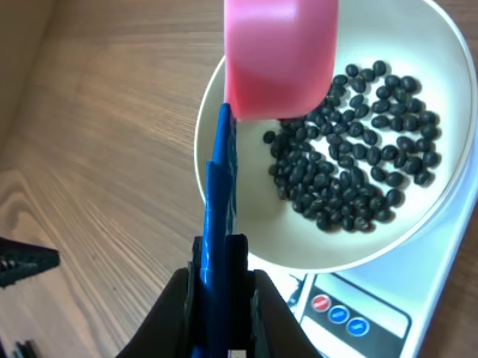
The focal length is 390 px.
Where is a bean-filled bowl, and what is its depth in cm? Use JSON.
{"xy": [351, 169], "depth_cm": 24.9}
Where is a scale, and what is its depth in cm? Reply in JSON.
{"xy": [362, 308], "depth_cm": 24.9}
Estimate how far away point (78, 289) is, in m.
0.510
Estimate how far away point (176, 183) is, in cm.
42.8
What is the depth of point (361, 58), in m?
0.262
